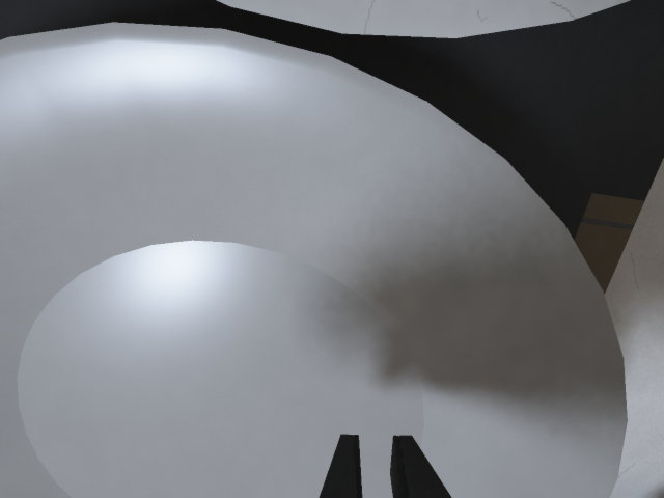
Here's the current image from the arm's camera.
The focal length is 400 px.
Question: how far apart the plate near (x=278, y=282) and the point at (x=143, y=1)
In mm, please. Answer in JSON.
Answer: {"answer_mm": 73}

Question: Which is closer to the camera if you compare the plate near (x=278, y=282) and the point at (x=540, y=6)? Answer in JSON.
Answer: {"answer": "point at (x=540, y=6)"}

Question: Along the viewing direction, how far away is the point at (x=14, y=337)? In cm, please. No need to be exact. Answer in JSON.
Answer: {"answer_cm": 12}

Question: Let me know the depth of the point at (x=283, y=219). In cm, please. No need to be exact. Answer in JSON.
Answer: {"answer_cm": 10}

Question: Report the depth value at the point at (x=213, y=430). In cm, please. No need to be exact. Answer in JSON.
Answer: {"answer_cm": 13}

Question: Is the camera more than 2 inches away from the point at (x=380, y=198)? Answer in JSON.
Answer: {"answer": true}

